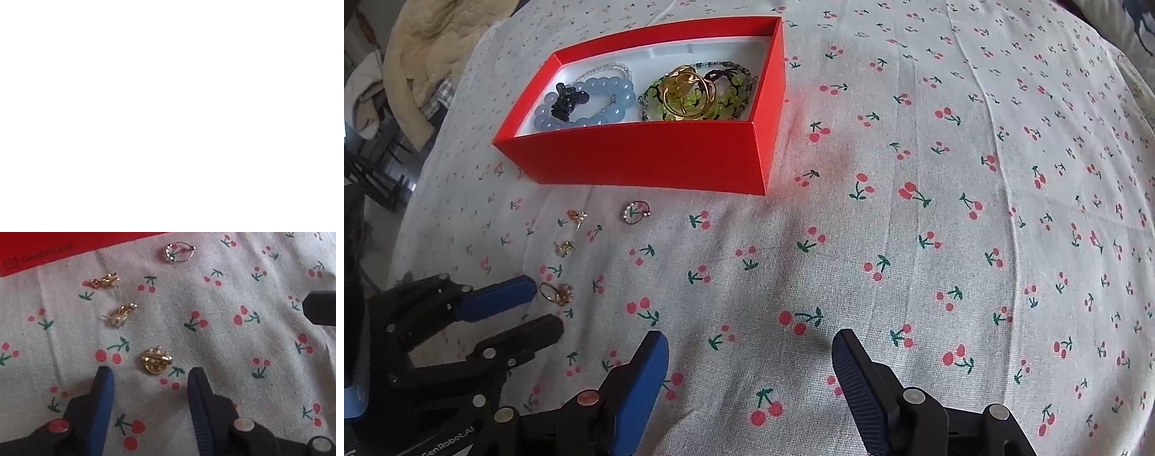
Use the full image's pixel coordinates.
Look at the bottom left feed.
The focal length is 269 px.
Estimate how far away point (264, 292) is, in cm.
15.8
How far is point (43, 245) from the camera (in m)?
0.133
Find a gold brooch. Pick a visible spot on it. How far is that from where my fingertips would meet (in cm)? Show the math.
Where the fingertips would meet: pixel (148, 378), depth ~ 13.1 cm
Gold brooch: pixel (156, 359), depth ~ 13.1 cm
Forward = object depth - fingertip depth = 13.1 - 13.1 = 0.0 cm
Right of the fingertips ~ 0.4 cm
Down from the fingertips ~ -1.0 cm
Straight-line distance = sqrt(forward**2 + right**2 + down**2) = sqrt(0.0**2 + 0.4**2 + (-1.0)**2) = 1.1 cm
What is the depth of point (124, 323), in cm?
13.7
